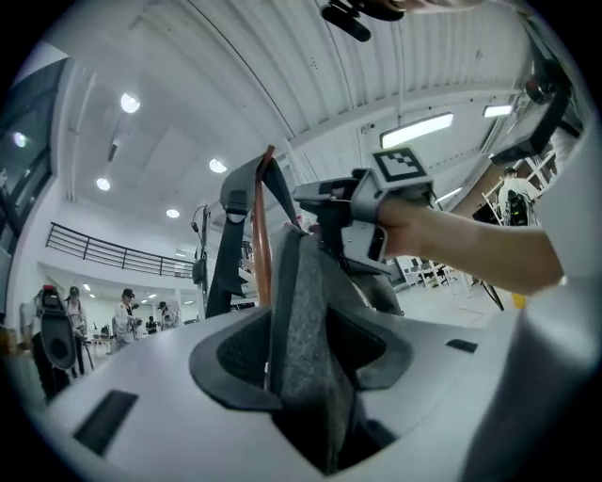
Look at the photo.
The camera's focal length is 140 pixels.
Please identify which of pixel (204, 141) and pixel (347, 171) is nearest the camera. pixel (204, 141)
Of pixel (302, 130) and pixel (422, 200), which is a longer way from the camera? pixel (302, 130)
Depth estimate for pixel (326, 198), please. 17.3 cm
